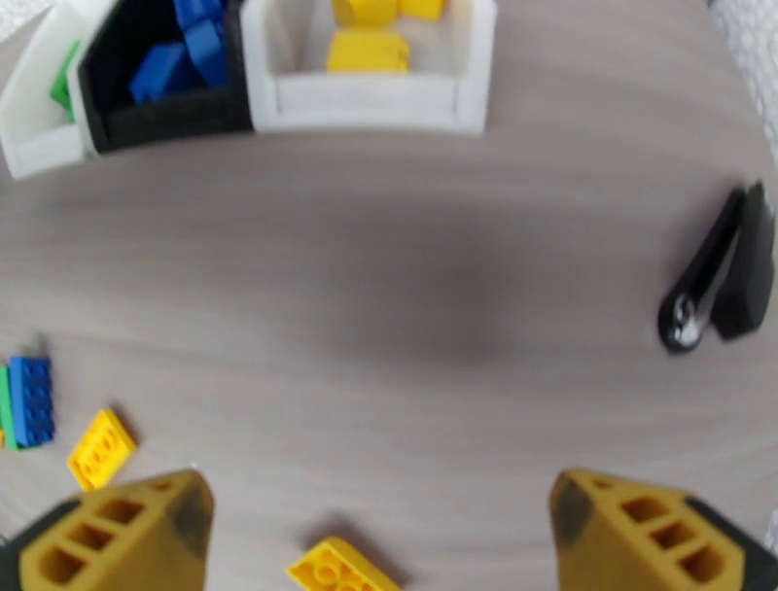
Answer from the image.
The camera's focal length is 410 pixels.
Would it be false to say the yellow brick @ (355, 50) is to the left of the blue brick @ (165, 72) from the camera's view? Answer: Yes
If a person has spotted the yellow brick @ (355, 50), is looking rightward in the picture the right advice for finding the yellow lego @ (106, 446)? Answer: No
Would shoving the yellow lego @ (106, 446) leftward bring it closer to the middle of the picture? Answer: No
